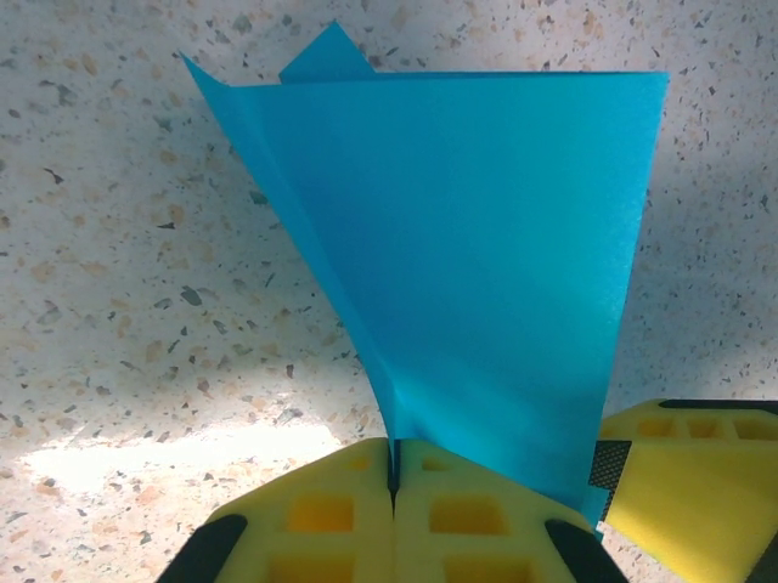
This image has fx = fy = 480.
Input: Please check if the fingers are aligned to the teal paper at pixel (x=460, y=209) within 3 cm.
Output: No.
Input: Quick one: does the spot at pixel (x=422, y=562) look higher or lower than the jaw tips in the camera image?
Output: Lower.
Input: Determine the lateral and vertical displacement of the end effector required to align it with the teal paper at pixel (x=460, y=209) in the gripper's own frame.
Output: Right: 1.2 cm and up: 4.6 cm.
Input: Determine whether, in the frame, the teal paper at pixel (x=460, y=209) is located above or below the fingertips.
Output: Above.
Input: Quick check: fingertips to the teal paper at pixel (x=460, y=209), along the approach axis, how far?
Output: About 1.9 cm.
